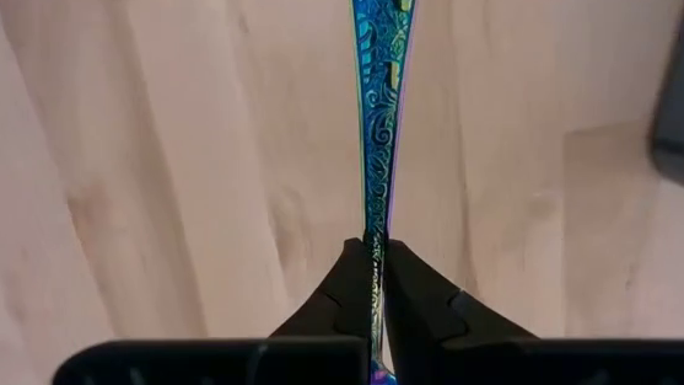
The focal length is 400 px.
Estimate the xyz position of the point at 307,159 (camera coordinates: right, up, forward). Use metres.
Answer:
(-0.015, 0.015, 0.177)

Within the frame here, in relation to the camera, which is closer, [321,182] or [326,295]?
[326,295]

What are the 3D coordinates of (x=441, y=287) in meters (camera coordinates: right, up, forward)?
(0.019, -0.018, 0.077)

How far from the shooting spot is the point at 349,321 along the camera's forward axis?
0.063m

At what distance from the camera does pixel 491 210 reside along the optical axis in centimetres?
18.7

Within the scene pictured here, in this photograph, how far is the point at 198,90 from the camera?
168mm

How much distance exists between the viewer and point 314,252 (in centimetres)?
19.0

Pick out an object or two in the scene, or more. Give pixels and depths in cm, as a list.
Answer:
- iridescent blue-purple spoon (380, 100): 9.6 cm
- handle (373, 226): 10.7 cm

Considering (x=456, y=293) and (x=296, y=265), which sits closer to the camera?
(x=456, y=293)

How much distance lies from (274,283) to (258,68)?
0.100 m

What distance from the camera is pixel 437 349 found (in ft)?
0.209

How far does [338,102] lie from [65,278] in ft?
0.505

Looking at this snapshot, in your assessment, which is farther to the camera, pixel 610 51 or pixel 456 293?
pixel 610 51

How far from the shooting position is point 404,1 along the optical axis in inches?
3.47

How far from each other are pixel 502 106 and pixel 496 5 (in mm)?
41

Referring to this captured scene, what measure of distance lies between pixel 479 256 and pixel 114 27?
7.46 inches

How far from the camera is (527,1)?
16.1 cm

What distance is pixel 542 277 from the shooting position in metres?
0.197
